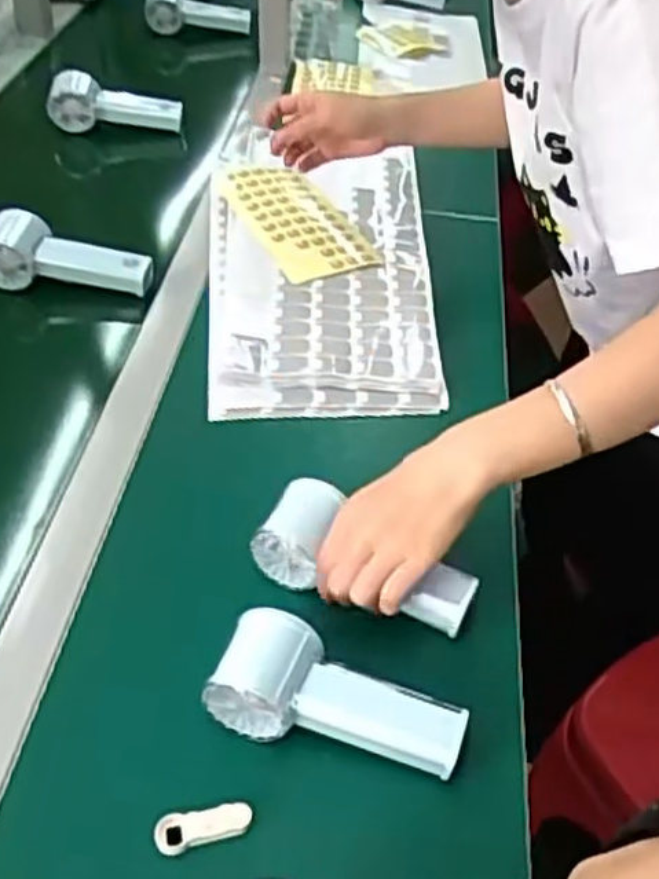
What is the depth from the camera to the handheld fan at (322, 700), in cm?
57.1
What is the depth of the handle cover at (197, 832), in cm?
52.1
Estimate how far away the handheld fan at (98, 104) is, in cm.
113.4
